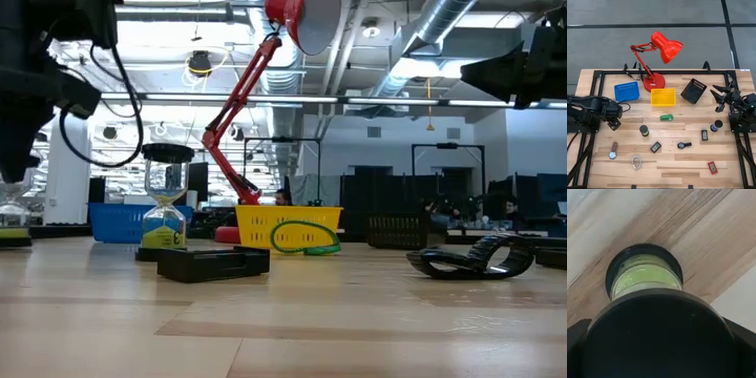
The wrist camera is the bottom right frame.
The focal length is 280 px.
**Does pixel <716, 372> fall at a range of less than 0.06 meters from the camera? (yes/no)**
No

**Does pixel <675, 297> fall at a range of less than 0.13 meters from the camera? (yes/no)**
Yes

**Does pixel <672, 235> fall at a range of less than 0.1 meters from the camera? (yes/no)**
No

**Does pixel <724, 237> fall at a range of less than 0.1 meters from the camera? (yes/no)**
No

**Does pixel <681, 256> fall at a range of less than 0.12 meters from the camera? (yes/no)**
No

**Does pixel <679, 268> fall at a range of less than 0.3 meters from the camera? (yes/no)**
Yes

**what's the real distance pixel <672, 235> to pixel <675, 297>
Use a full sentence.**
The Euclidean distance from pixel <672, 235> to pixel <675, 297> measures 0.099 meters.

